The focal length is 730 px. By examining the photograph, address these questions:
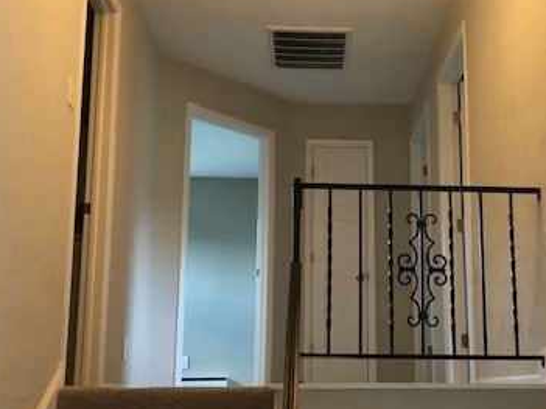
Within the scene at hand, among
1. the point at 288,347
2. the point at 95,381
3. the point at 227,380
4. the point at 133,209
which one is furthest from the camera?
the point at 227,380

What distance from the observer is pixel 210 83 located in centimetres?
605

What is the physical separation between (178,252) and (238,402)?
8.41ft

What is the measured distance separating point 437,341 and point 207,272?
4.00m

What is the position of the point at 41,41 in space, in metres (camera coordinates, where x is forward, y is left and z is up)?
(3.15, 0.94, 0.67)

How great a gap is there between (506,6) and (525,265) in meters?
1.37

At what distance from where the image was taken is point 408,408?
2945 millimetres

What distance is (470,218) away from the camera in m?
4.30

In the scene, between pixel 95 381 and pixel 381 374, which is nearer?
pixel 95 381

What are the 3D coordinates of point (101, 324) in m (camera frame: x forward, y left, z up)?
(4.06, 0.92, -0.65)

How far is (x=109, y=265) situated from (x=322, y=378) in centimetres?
250

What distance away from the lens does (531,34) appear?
10.9 feet

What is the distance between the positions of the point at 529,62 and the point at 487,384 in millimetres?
1511

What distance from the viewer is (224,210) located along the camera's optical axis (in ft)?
30.0

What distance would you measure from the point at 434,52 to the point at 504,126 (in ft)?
6.38

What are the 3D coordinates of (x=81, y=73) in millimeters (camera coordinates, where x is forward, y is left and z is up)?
(3772, 935, 643)

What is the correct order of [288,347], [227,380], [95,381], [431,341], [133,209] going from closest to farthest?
[288,347]
[95,381]
[133,209]
[431,341]
[227,380]

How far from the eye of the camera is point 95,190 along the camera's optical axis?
4.14 m

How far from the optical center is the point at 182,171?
5.71m

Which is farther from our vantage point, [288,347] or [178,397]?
[178,397]

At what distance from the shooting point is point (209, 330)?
28.5 feet

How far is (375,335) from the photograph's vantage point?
619cm

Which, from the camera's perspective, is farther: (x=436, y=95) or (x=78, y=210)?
(x=436, y=95)
